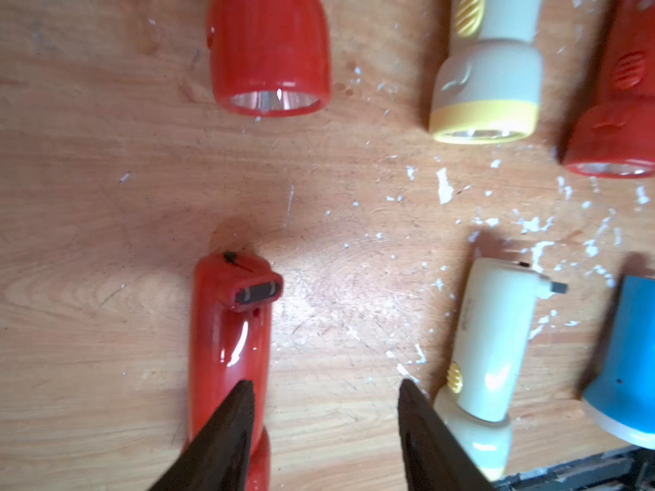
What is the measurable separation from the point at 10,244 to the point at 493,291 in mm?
235

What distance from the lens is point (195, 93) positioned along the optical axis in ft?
0.386

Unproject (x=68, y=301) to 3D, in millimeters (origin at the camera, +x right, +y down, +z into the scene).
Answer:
(-119, 24, 124)

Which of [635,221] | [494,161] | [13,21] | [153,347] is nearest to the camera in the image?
[13,21]

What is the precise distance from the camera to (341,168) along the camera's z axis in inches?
5.67

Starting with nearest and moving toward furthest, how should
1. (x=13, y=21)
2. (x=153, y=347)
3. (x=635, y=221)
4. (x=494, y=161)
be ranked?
(x=13, y=21) → (x=153, y=347) → (x=494, y=161) → (x=635, y=221)

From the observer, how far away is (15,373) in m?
0.126

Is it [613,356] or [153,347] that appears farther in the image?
[613,356]

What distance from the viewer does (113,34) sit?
0.345ft

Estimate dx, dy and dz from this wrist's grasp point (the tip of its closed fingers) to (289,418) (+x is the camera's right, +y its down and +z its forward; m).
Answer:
(-0.023, 0.052, 0.076)

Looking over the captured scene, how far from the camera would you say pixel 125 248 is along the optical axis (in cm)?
12.5

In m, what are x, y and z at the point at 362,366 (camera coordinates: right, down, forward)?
(0.022, 0.072, 0.178)

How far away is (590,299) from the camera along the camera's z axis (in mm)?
224

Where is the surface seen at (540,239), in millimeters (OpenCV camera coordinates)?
(150, -4, 195)

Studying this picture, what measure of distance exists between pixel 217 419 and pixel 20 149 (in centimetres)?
12.5

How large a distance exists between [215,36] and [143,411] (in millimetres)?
170

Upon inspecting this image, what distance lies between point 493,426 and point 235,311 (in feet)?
0.548

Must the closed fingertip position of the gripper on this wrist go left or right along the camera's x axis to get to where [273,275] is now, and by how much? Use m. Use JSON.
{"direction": "left", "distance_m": 0.022}

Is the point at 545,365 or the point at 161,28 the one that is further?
the point at 545,365

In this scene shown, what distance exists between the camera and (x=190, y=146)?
12.3 cm

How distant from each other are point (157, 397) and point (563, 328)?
0.949 ft

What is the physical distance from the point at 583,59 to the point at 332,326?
0.718ft

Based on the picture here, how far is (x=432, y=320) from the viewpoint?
7.32 inches

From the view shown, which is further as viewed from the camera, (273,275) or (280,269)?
(280,269)

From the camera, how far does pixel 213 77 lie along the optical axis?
0.313ft

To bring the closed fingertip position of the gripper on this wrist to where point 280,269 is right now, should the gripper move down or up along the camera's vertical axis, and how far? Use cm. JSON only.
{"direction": "up", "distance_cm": 3.6}

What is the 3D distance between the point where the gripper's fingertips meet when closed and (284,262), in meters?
0.068
